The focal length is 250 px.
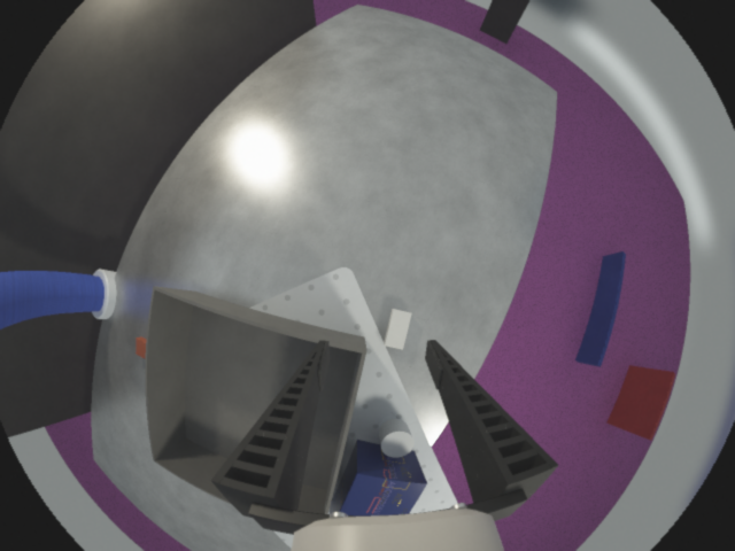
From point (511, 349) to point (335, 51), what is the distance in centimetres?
145.2

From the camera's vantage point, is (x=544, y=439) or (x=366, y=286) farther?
(x=544, y=439)

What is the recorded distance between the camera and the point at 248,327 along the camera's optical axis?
27.0cm

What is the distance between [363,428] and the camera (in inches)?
10.35

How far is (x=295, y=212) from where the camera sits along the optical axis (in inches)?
11.54

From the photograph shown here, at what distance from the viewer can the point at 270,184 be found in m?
0.297

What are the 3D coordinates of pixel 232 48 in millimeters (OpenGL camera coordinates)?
(-326, 547, -345)

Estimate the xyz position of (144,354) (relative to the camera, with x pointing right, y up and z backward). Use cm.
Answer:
(-33.5, -11.8, -24.6)

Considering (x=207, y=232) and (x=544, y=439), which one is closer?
(x=207, y=232)

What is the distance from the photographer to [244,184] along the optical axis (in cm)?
29.6

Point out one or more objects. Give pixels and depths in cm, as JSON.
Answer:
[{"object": "block", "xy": [397, 328], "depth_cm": 26.7}, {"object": "bin", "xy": [236, 383], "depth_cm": 26.0}, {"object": "cylinder", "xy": [395, 437], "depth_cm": 23.1}, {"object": "box", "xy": [378, 482], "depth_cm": 18.8}]

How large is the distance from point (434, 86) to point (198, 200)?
16.95 inches

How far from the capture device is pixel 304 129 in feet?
1.015

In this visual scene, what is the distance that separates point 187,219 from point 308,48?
1.341 feet

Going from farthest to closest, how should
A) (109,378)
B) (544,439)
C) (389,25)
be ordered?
(544,439), (389,25), (109,378)

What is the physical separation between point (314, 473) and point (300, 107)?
536 millimetres

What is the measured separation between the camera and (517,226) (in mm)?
303

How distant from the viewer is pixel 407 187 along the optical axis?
0.991ft
